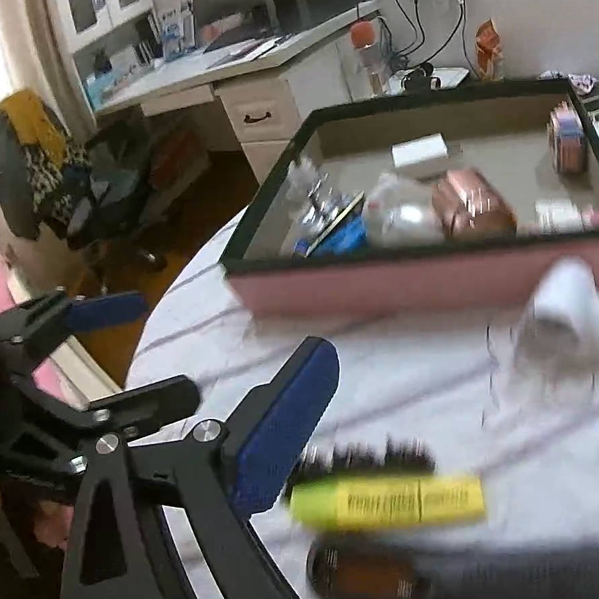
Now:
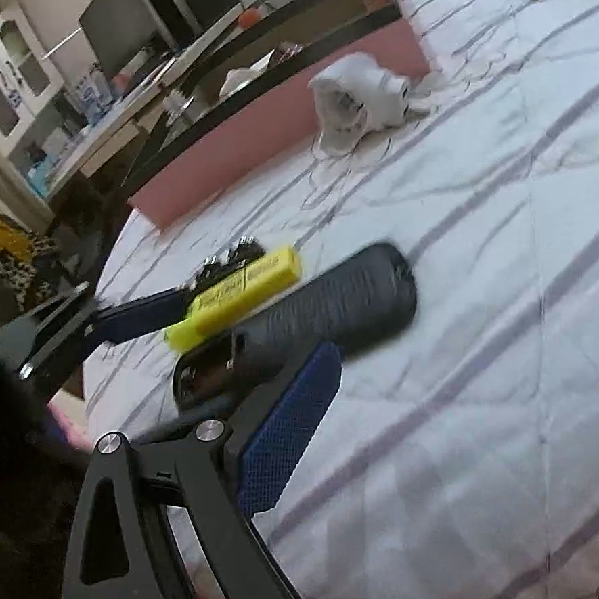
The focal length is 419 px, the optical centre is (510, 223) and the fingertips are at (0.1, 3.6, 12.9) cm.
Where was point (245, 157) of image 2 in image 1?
[395, 303]
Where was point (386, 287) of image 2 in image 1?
out of view
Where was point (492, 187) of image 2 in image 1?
out of view
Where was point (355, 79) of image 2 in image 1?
[586, 317]
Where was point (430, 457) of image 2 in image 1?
out of view
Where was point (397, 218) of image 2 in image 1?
out of view
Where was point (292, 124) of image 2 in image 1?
[467, 297]
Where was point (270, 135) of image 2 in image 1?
[436, 296]
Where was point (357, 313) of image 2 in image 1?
out of view
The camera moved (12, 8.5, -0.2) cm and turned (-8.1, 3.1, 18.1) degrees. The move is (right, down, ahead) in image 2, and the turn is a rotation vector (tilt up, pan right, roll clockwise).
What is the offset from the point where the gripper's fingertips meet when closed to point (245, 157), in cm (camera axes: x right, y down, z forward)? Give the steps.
Same point in image 1: (395, 303)
Lens distortion: too large to triangulate
Depth by eye ~ 25.6 cm
Right of the camera ~ -19.2 cm
Down from the camera ~ -4.8 cm
From the fingertips = (right, down, depth) - fingertips = (-19.2, -4.8, 25.6) - (0.1, 3.6, 12.9) = (-19.3, -8.4, 12.7) cm
Between the fingers? no
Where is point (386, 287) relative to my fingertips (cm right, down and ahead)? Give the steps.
Same point in image 1: out of view, so can't triangulate
Depth by eye ~ 15.0 cm
Right of the camera ~ -4.6 cm
Down from the camera ~ 2.4 cm
From the fingertips = (right, down, depth) - fingertips = (-4.6, 2.4, 15.0) - (0.1, 3.6, 12.9) = (-4.7, -1.2, 2.1) cm
Between the fingers? no
